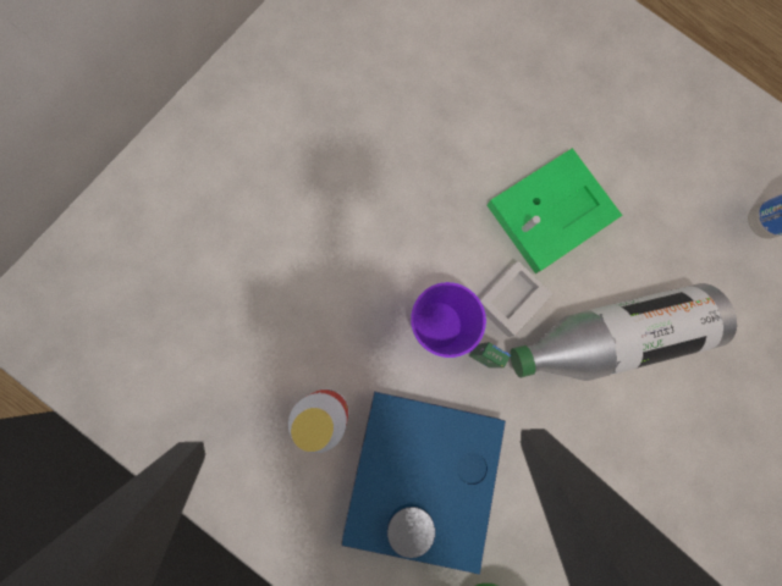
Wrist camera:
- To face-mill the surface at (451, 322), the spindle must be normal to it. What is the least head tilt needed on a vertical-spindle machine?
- 0 degrees
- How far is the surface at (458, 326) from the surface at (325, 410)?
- 18 cm
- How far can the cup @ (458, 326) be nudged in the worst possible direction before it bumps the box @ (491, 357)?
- 1 cm
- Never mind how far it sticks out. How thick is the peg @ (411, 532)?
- 4 cm
